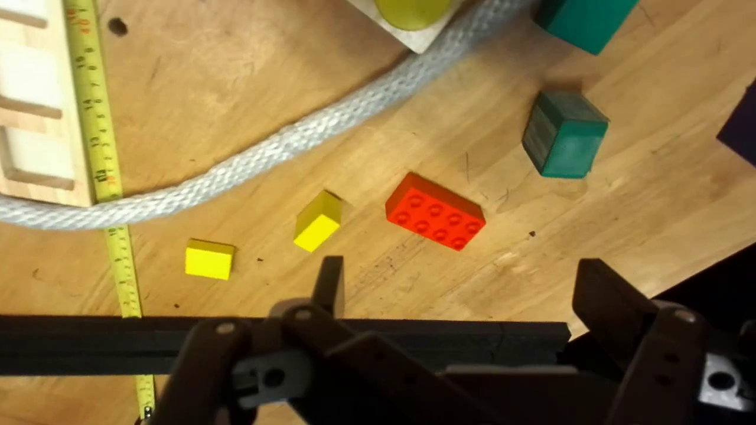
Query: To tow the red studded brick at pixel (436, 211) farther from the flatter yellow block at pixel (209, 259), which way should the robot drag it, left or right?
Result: right
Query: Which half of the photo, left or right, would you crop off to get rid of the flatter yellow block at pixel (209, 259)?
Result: left
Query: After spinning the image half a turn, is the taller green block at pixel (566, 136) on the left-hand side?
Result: yes
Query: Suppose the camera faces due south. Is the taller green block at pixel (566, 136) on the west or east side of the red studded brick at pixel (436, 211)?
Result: west
